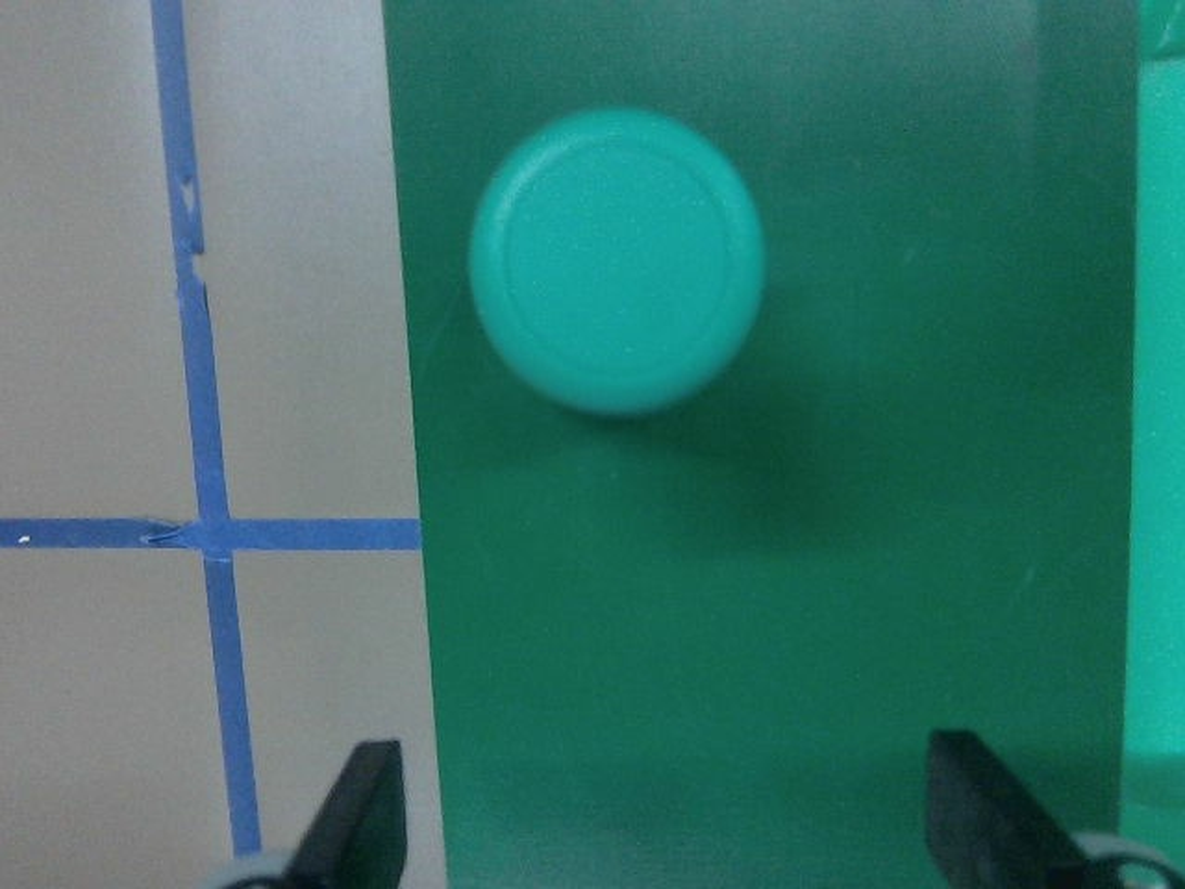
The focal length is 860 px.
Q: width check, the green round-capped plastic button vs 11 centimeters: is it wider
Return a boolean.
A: false
